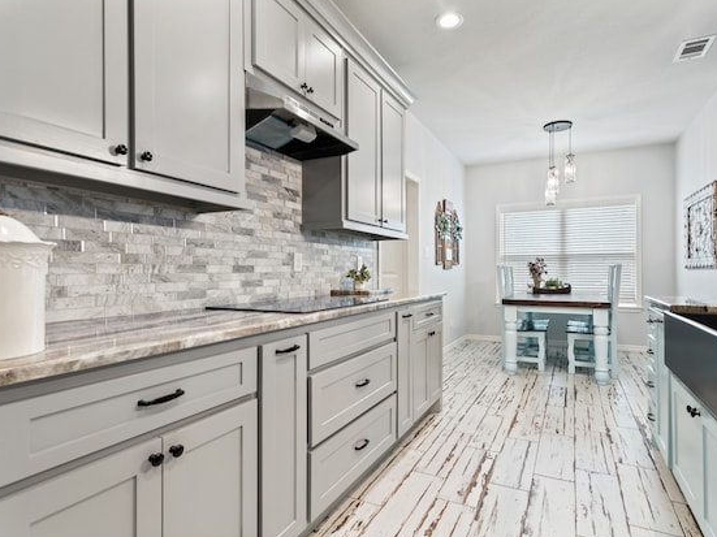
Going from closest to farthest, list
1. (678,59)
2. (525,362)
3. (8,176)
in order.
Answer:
(8,176), (678,59), (525,362)

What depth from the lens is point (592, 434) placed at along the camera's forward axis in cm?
264

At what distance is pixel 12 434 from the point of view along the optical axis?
81cm

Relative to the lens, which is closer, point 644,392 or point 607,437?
point 607,437

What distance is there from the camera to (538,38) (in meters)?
2.83

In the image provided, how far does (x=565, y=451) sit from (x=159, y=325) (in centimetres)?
231

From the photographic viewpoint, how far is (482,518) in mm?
1781

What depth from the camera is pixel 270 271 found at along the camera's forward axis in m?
2.35

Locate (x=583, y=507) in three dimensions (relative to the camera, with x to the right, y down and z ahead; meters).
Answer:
(1.02, 1.08, 1.83)

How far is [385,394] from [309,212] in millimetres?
1175

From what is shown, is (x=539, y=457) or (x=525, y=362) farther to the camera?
(x=525, y=362)

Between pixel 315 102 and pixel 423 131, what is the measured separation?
2687 mm

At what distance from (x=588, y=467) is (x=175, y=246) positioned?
7.79 feet

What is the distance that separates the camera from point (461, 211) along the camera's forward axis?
6103 millimetres

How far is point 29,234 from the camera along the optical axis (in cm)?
92

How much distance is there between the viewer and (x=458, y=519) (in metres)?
1.78

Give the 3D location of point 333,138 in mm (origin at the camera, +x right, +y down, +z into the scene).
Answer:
(-130, -700, 2264)

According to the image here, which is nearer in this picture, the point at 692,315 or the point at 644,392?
the point at 692,315

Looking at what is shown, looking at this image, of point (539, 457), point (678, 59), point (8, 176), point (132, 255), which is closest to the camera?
point (8, 176)

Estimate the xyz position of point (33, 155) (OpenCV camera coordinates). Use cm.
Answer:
(-83, -29, 112)

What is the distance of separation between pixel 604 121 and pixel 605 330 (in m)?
2.25

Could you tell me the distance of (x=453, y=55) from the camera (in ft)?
10.2

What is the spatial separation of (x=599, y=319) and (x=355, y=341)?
3009mm
